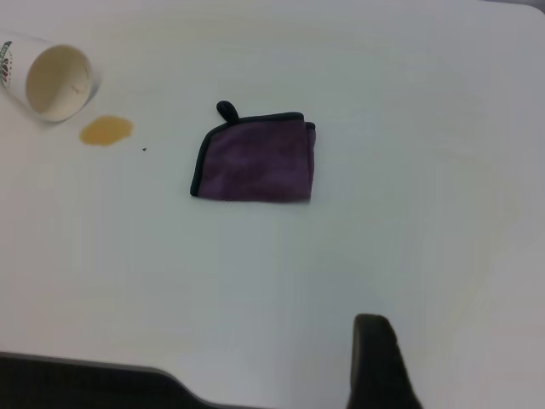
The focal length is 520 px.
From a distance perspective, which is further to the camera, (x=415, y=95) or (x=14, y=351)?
(x=415, y=95)

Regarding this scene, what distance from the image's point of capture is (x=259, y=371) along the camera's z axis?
463 mm

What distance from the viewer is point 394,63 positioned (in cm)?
67.8

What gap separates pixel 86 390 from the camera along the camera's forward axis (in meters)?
0.454

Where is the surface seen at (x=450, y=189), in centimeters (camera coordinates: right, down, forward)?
(20.1, -2.1, 57.3)

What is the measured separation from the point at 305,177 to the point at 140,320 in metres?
0.224

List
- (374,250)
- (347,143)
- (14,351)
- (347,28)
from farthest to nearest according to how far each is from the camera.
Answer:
(347,28)
(347,143)
(374,250)
(14,351)

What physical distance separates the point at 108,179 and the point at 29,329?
0.176 m

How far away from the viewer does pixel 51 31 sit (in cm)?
70.1

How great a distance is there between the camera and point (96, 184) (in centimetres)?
56.9

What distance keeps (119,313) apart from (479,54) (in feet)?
1.818

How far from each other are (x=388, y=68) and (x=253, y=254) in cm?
32.0

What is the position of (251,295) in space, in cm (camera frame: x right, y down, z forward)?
(-1.6, 8.4, 50.2)

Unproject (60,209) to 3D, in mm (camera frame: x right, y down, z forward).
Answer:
(-220, 0, 552)

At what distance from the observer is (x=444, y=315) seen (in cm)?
49.4

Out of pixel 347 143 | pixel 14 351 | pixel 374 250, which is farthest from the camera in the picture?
pixel 347 143

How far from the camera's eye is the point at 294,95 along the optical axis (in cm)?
64.6

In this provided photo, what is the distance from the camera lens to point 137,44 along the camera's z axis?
2.262 feet

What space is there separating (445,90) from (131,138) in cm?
39.0

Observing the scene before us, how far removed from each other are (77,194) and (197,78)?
212mm

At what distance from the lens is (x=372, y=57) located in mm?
684

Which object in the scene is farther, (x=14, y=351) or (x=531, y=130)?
(x=531, y=130)
